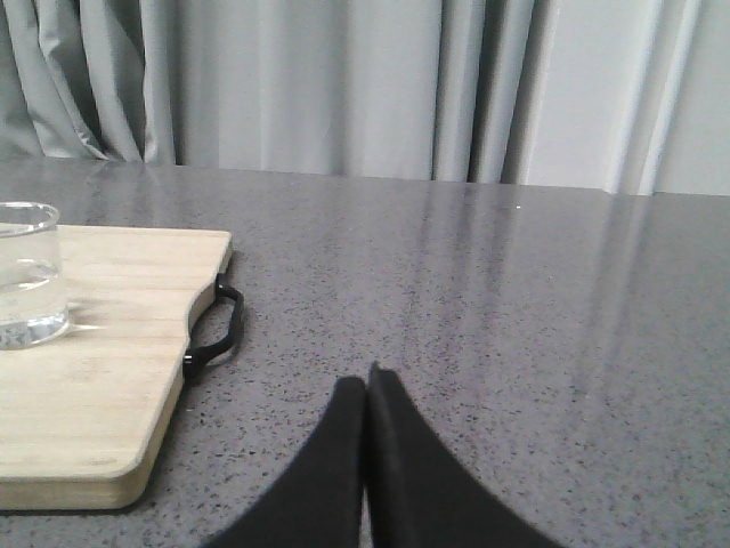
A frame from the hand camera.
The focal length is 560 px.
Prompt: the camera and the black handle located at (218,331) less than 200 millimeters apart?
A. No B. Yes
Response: A.

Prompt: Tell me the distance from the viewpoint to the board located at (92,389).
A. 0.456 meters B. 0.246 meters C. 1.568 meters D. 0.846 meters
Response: B.

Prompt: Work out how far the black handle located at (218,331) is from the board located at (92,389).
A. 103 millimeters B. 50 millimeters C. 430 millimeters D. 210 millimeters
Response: A.

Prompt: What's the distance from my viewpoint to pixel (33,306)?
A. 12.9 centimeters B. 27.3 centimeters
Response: B.

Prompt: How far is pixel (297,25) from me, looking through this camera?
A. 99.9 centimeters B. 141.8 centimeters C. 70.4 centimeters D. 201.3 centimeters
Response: C.

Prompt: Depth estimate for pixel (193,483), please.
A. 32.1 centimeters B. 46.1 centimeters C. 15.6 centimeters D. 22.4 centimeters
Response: D.

